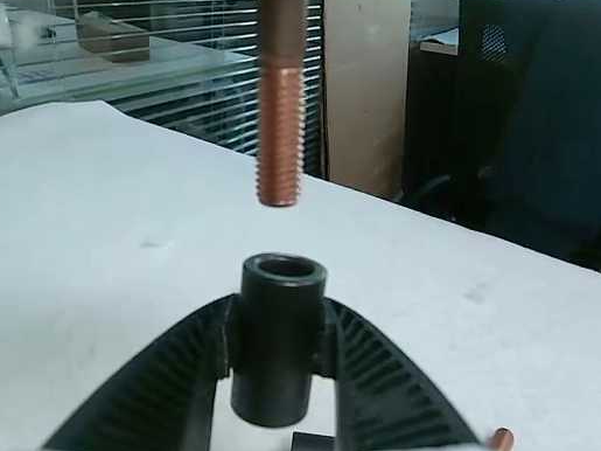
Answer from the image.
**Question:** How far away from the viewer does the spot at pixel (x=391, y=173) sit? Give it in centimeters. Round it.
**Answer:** The distance from the camera to the spot at pixel (x=391, y=173) is 134 centimeters.

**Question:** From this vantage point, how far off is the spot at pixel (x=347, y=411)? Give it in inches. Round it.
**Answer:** Measured from the camera, the spot at pixel (x=347, y=411) is 4 inches away.

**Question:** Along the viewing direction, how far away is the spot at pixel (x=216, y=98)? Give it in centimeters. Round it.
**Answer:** Looking through the camera, the spot at pixel (x=216, y=98) is about 110 centimeters away.

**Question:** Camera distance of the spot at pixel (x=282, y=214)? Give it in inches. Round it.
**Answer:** The camera sees the spot at pixel (x=282, y=214) at a depth of 19 inches.

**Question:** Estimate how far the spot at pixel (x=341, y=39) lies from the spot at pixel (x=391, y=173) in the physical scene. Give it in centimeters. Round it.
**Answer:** Between the spot at pixel (x=391, y=173) and the spot at pixel (x=341, y=39), the distance is 40 centimeters.

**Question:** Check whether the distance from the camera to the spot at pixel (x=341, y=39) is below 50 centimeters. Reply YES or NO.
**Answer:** NO.

